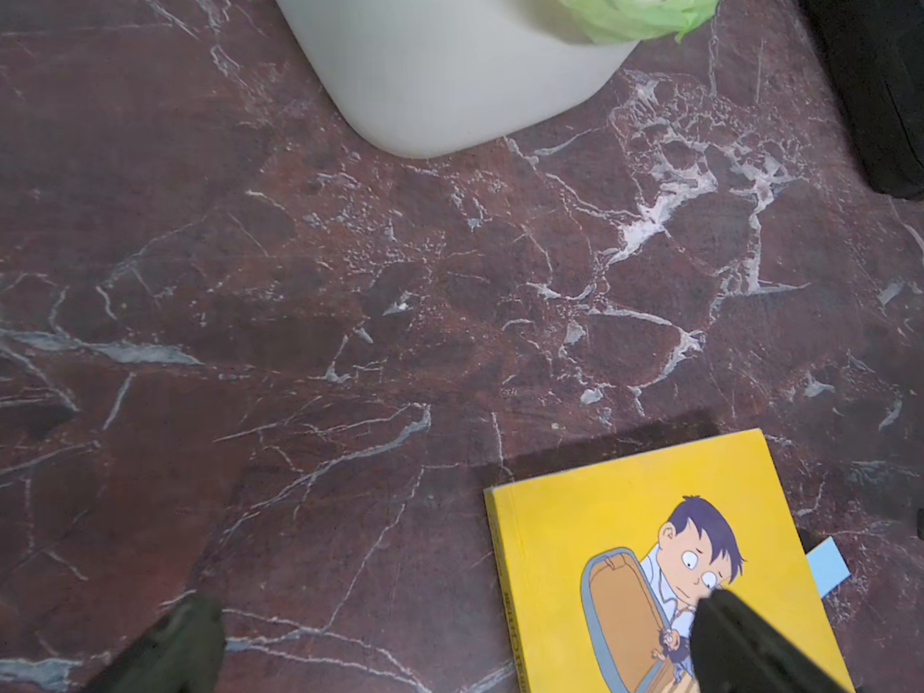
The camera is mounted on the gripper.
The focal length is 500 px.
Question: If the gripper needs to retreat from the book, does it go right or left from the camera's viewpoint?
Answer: left

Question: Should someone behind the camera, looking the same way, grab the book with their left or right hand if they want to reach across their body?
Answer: left

